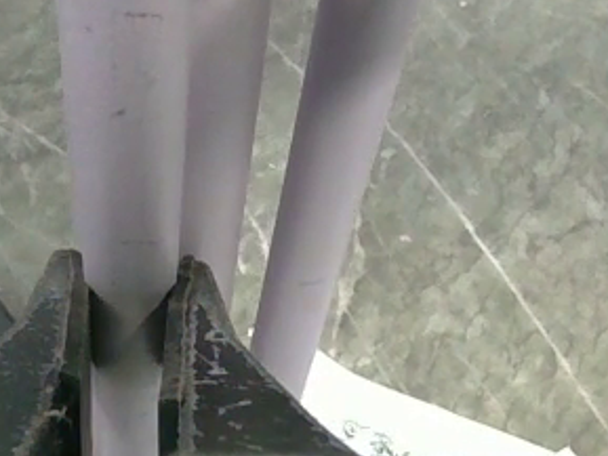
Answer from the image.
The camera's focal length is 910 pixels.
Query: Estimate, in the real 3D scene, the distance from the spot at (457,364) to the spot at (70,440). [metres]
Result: The spot at (457,364) and the spot at (70,440) are 0.348 metres apart.
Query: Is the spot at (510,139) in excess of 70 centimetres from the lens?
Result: No
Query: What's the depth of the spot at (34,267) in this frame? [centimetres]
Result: In this image, the depth of the spot at (34,267) is roughly 40.2 centimetres.
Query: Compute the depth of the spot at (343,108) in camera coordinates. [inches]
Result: The spot at (343,108) is at a depth of 5.4 inches.
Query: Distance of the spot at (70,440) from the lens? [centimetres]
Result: The z-distance from the camera to the spot at (70,440) is 7.6 centimetres.
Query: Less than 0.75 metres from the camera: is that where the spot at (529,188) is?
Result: Yes
